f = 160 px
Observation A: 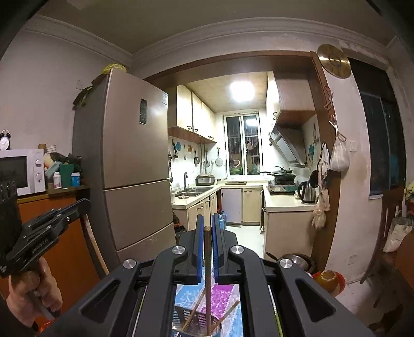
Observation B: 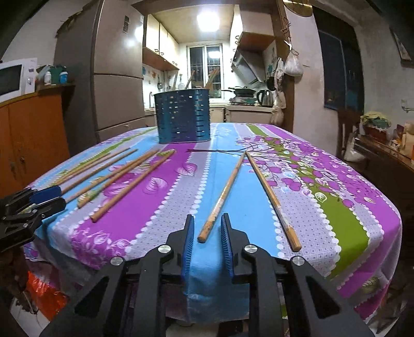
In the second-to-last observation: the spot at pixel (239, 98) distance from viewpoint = 257cm
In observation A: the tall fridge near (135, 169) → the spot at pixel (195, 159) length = 234cm
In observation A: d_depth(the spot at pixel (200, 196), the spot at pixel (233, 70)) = 79cm
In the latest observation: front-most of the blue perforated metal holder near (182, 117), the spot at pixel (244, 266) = the spot at pixel (244, 266)
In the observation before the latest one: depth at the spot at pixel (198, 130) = 236cm
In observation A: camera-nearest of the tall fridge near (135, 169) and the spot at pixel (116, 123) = the spot at pixel (116, 123)
